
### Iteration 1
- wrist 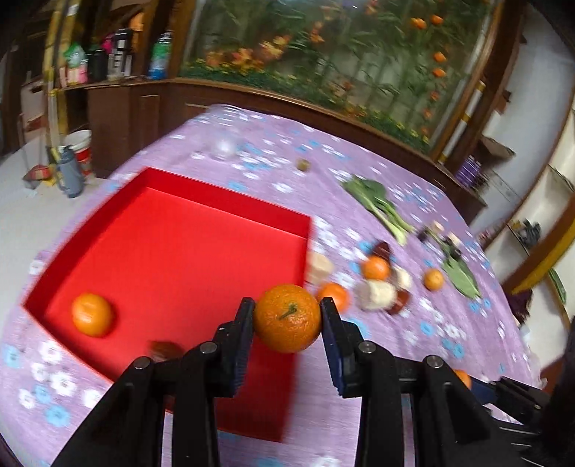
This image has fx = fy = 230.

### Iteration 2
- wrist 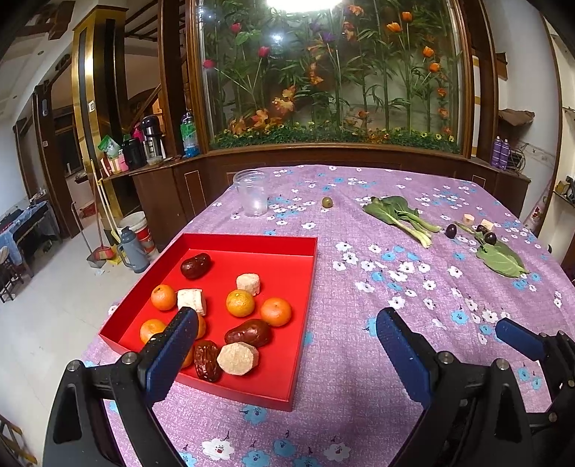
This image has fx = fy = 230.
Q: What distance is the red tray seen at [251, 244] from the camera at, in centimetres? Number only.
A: 35.5
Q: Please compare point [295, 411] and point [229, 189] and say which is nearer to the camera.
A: point [295, 411]
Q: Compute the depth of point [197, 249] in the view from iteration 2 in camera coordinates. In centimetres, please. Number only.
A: 38.4
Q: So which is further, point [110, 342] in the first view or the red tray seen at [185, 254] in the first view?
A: red tray seen at [185, 254] in the first view
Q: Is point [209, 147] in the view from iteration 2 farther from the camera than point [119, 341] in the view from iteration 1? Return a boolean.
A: true
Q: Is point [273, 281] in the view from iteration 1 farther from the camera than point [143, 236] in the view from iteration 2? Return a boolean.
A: false
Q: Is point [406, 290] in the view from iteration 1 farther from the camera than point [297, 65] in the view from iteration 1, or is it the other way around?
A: point [297, 65] in the view from iteration 1
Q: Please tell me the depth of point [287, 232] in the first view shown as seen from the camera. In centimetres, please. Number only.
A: 28.6
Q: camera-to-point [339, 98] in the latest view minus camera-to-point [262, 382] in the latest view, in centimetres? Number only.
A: 102.3
